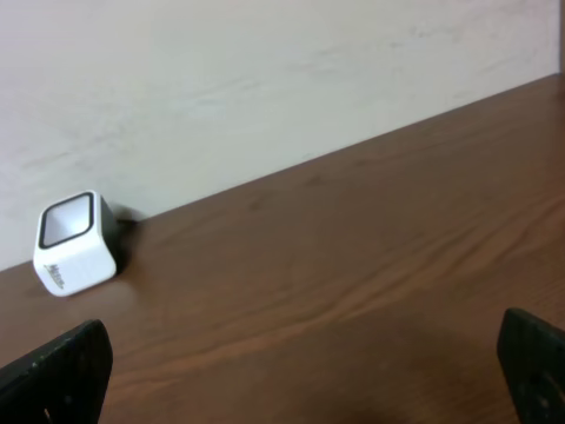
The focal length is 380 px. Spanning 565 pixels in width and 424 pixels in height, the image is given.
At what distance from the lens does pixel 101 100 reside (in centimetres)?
52.9

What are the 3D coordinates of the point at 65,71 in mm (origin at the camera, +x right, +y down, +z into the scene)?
(-284, -184, 508)

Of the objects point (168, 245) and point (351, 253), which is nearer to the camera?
point (351, 253)

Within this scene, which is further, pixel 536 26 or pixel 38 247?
pixel 536 26

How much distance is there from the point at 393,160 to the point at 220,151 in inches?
10.03

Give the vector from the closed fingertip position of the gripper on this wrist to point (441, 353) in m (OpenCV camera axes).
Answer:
(0.108, 0.065, 0.167)

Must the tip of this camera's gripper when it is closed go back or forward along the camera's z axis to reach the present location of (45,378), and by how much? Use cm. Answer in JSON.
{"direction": "back", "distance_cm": 2.2}

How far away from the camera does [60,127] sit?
1.768ft

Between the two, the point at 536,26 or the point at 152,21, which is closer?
the point at 152,21

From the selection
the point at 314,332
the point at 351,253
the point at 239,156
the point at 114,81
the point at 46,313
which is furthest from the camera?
the point at 239,156

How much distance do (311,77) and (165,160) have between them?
248 mm

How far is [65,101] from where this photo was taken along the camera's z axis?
1.719 feet

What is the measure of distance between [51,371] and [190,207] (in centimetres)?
53.4

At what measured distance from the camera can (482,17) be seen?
53.8 cm

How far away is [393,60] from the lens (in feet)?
1.811

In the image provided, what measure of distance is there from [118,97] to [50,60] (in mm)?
89

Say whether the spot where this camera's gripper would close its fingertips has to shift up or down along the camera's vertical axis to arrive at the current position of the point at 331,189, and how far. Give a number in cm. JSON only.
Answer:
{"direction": "up", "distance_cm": 6.5}

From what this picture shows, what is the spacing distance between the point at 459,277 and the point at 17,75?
0.576 m

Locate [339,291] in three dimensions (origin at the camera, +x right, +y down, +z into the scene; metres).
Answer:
(0.052, 0.072, 0.345)

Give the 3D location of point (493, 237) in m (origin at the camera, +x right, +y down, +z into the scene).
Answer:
(0.192, 0.023, 0.339)

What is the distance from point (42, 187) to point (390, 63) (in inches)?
21.40

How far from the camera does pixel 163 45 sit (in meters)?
0.507

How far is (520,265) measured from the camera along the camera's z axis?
30.2 cm

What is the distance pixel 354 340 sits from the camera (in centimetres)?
29.5

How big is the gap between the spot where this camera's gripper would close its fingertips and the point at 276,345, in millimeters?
235

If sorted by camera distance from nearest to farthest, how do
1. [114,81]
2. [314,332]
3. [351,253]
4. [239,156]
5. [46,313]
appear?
1. [314,332]
2. [351,253]
3. [46,313]
4. [114,81]
5. [239,156]

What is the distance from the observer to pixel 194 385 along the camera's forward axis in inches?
12.22
